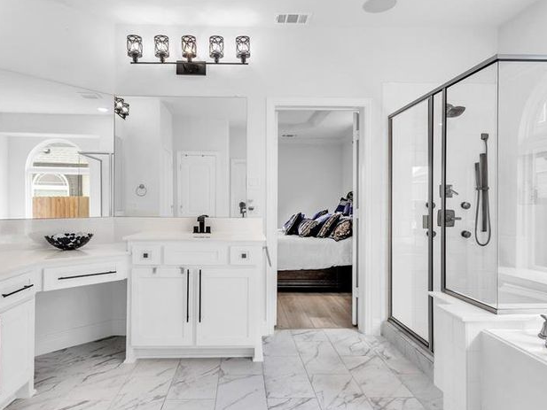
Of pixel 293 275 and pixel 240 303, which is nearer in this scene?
pixel 240 303

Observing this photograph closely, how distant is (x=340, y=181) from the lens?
24.9 ft

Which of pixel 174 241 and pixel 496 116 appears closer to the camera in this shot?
pixel 496 116

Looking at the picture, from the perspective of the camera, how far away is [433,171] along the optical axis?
2631 millimetres

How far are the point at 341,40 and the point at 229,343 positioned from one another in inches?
106

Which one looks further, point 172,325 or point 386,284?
point 386,284

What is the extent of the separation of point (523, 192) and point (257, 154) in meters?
1.91

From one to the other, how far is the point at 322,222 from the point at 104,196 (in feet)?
9.74

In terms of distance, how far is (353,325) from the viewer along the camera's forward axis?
3463 mm

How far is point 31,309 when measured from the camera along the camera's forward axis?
6.67 feet

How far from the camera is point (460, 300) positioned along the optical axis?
2219 mm

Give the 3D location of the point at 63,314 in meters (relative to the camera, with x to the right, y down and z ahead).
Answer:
(-1.70, 0.88, 2.84)

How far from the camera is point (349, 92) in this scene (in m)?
3.22

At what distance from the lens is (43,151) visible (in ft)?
8.53

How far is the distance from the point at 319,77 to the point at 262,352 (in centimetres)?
234

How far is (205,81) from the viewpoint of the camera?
10.2 ft

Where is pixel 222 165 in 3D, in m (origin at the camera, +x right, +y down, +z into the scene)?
(-0.45, -0.35, 3.12)

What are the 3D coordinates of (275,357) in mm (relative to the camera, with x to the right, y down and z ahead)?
(7, 1142, 2743)

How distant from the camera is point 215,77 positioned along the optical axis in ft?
10.2

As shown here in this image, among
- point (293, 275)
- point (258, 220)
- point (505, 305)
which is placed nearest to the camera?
point (505, 305)

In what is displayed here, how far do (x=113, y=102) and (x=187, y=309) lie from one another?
1855 mm

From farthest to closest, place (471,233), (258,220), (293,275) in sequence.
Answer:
(293,275)
(258,220)
(471,233)

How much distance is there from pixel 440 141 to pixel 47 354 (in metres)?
3.29
